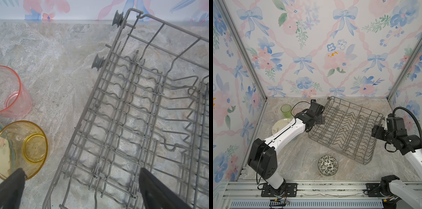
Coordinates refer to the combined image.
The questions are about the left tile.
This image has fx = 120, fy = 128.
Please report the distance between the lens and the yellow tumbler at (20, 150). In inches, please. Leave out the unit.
8.5
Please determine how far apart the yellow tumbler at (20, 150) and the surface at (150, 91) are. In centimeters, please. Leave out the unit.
34.1
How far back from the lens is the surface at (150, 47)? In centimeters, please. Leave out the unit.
39.5
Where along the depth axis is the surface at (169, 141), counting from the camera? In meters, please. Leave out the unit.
0.320
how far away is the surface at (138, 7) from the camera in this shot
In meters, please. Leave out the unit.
0.404
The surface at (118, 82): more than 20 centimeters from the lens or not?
Yep.
